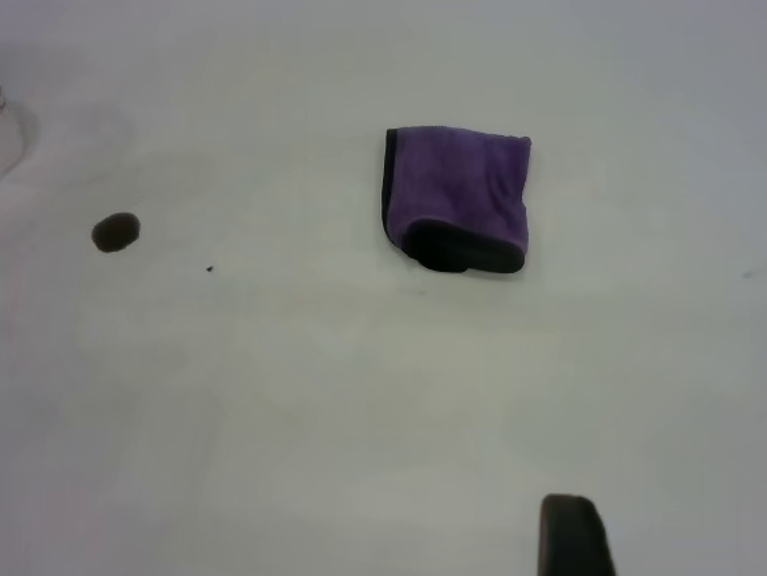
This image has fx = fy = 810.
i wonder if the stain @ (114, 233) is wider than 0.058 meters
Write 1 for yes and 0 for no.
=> 0
